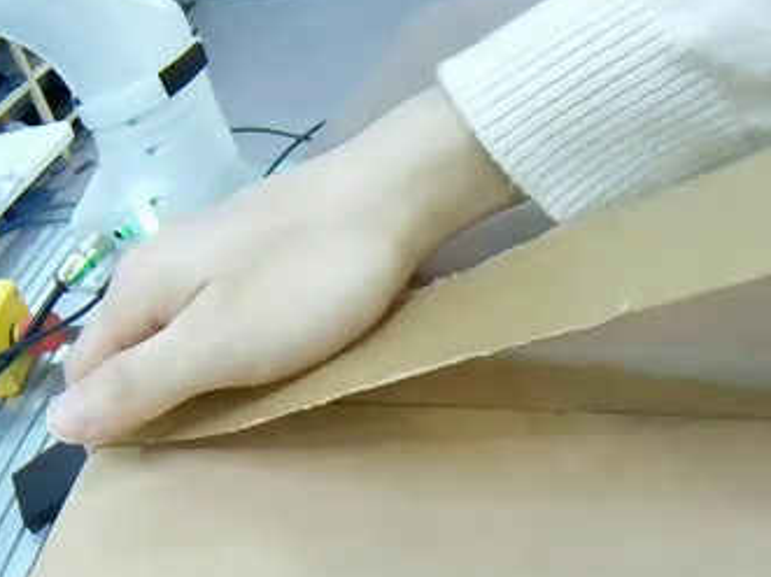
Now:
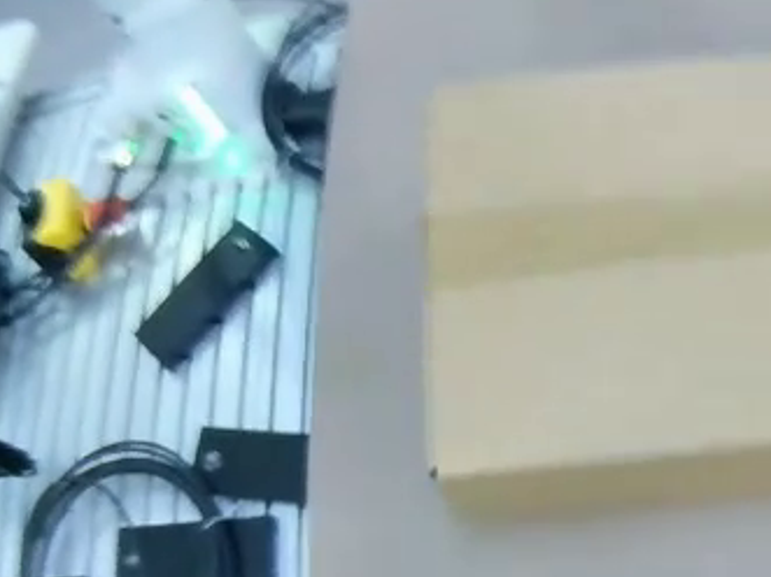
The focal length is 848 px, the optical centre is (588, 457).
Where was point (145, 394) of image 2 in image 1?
[0, 548]
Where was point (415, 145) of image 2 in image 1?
hidden
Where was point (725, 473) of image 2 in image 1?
out of view
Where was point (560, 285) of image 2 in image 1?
[274, 479]
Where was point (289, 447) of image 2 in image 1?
out of view
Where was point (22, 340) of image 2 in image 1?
out of view
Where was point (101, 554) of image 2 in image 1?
out of view
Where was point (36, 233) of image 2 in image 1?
out of view
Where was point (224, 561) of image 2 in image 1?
out of view
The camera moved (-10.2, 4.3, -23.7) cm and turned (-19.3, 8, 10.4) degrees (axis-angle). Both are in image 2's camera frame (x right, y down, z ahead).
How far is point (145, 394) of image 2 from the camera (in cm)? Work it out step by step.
Match in image 1: (0, 548)
Lens distortion: too large to triangulate
Depth by eye ≈ 70.8 cm
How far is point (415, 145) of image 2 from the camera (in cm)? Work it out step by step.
Match in image 1: hidden, so can't triangulate
Depth by eye ≈ 59.4 cm
